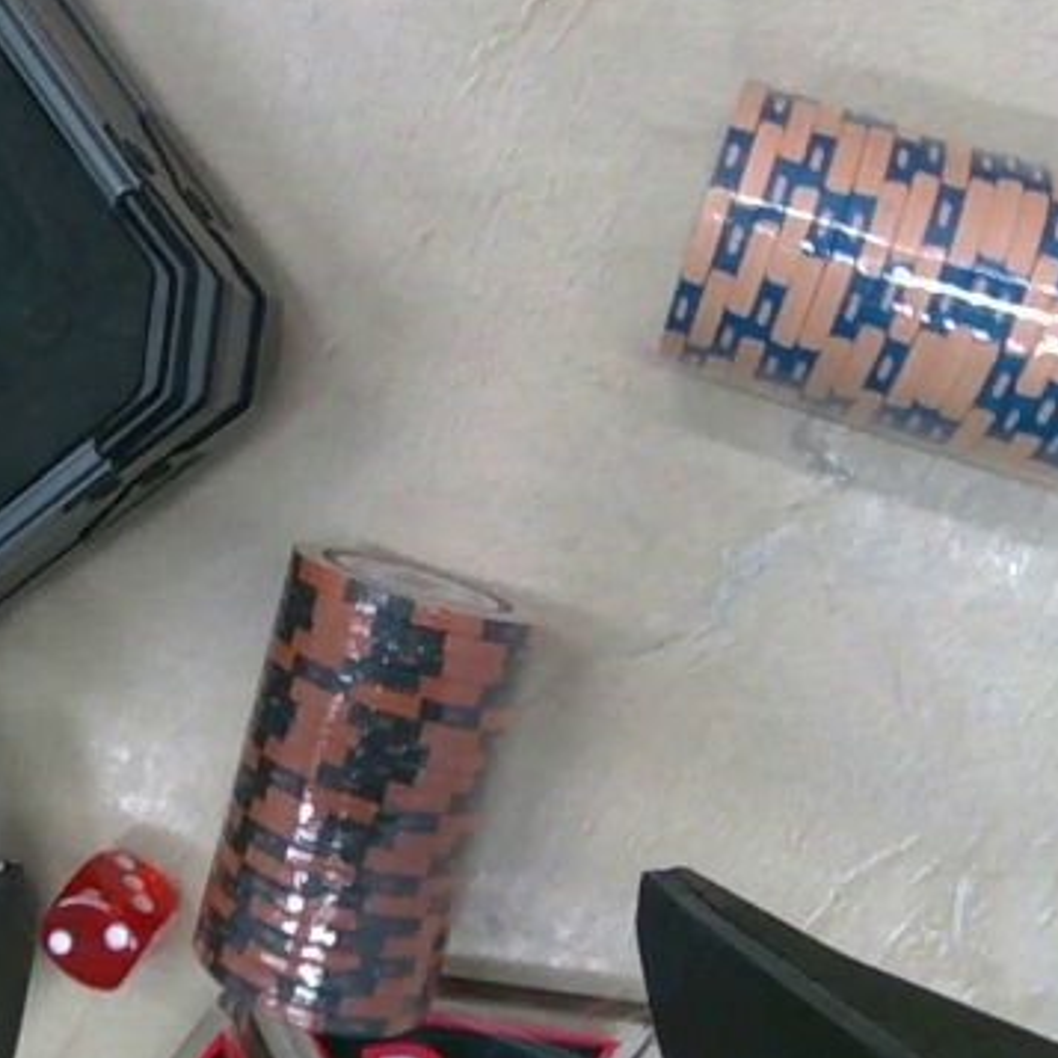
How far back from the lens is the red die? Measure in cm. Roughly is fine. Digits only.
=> 22
